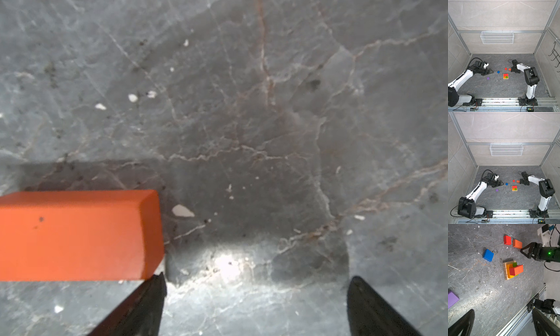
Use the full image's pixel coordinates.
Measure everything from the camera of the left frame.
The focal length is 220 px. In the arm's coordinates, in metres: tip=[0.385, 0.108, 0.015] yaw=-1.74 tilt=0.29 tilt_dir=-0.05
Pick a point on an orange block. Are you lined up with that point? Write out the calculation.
Orange block: at (68, 235)
Spot straight below the gripper: (253, 276)
Gap right in the picture ≈ -0.066 m
Gap up in the picture ≈ 0.026 m
Picture right, in the arm's axes = (cos(yaw), sin(yaw)) = (cos(-1.74), sin(-1.74)) = (-0.168, -0.986)
Picture up, in the arm's axes = (-sin(yaw), cos(yaw)) = (0.986, -0.168)
Move = gap right × picture right + gap up × picture up = -0.066 × (-0.168, -0.986) + 0.026 × (0.986, -0.168) = (0.037, 0.061) m
New position = tip + move = (0.385, 0.108) + (0.037, 0.061) = (0.422, 0.169) m
Length of the move = √(0.037² + 0.061²) = 0.071 m
Lined up (within 0.02 m)? 0.071 ≥ 0.02, so no
